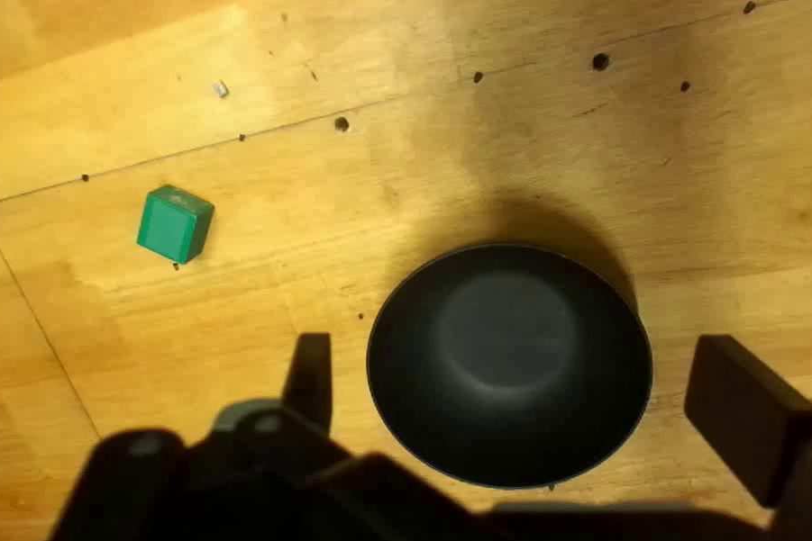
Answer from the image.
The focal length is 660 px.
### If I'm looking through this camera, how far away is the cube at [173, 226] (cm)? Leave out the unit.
43.1

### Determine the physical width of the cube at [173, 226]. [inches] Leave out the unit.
1.7

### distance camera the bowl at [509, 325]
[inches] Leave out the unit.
17.1

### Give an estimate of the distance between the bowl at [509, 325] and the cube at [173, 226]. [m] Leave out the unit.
0.229

